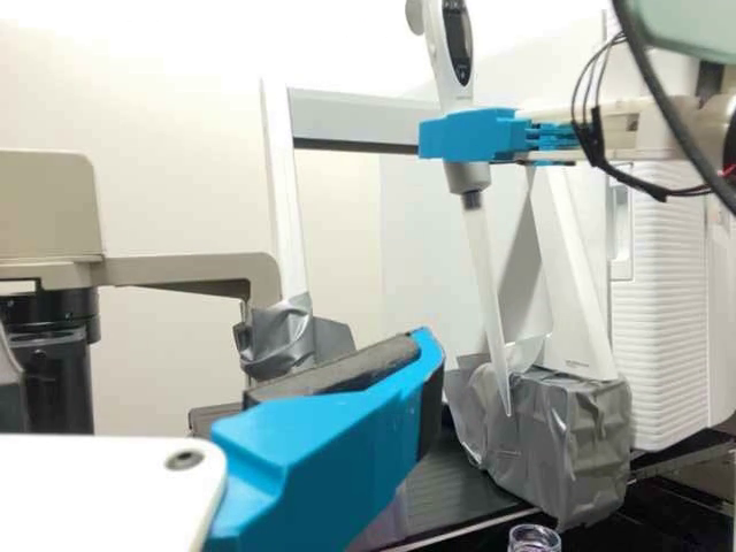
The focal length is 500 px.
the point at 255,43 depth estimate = 42.5 in
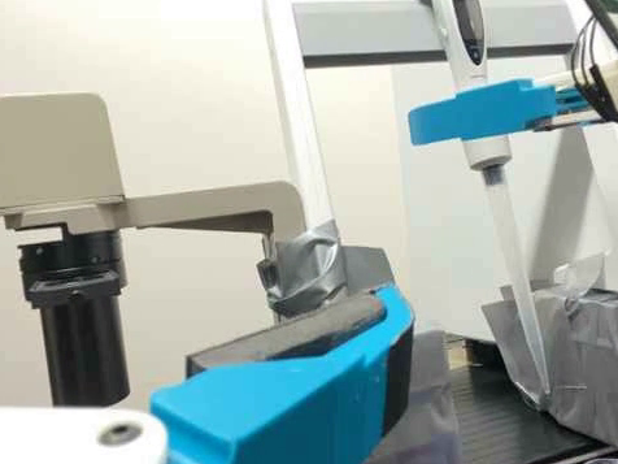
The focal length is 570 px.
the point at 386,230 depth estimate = 44.2 in
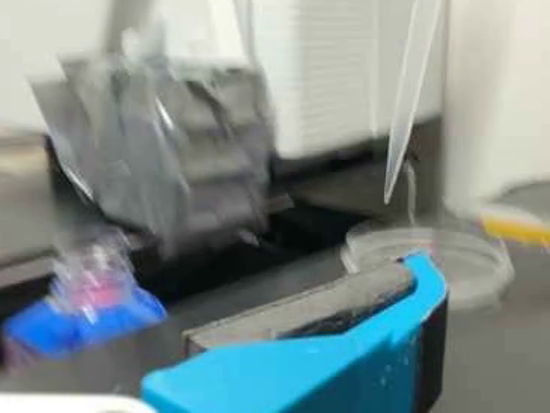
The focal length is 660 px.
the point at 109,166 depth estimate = 19.4 in
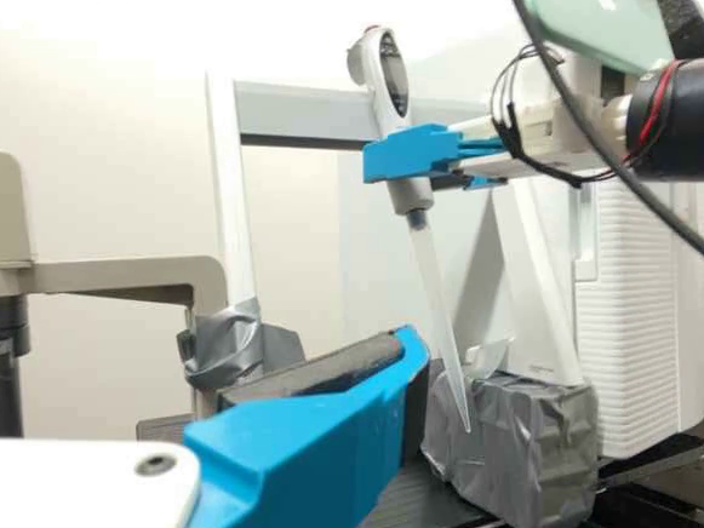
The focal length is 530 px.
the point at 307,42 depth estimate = 45.3 in
